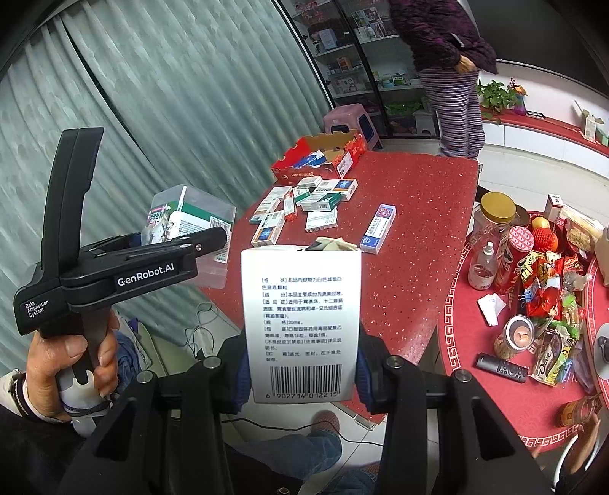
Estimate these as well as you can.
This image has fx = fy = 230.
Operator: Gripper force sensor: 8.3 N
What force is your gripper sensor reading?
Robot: 8.3 N
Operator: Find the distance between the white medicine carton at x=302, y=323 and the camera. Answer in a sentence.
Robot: Measured from the camera, the white medicine carton at x=302, y=323 is 0.09 m away.
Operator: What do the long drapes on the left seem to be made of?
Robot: Fabric
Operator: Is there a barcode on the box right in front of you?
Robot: Yes, there is a barcode near the bottom of the box.
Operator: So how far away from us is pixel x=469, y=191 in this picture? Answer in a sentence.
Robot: The picture puts pixel x=469, y=191 at a depth of 0.50 m.
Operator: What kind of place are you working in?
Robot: An indoor room, like a living room
